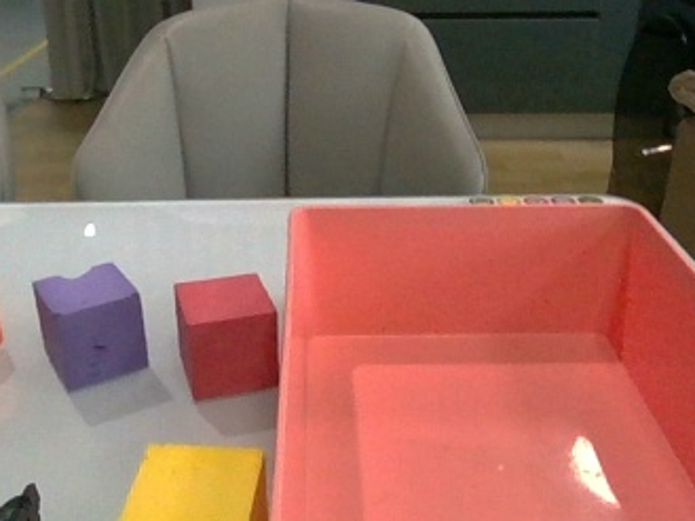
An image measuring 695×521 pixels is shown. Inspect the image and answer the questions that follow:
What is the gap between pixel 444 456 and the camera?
0.517 meters

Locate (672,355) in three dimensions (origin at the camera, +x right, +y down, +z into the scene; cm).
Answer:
(20.0, 5.9, 53.2)

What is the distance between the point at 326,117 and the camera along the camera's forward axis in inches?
42.72

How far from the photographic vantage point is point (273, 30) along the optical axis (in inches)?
42.77

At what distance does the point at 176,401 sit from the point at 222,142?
0.571 metres

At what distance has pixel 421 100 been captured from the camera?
1.055 meters

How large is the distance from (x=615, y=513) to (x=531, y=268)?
20.1 centimetres

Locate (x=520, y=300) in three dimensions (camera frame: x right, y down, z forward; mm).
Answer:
(127, 30, 633)

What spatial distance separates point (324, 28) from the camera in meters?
1.084

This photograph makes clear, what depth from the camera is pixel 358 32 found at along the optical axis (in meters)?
1.081

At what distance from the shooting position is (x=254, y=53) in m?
1.079

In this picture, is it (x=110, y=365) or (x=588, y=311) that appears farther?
(x=588, y=311)

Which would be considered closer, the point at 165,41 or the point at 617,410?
the point at 617,410

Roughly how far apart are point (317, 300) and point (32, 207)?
0.397 metres

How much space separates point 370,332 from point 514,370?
110mm

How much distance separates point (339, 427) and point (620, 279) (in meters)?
0.238

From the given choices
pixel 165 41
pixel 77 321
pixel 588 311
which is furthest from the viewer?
pixel 165 41

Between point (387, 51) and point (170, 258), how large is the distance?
0.459 m

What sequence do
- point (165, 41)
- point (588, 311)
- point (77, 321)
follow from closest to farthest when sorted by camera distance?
point (77, 321), point (588, 311), point (165, 41)

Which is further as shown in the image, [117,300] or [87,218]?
[87,218]

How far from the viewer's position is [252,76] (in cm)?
107.9

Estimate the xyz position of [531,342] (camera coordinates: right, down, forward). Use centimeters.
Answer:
(13.6, 6.2, 63.3)

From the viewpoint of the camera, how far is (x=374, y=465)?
1.665ft
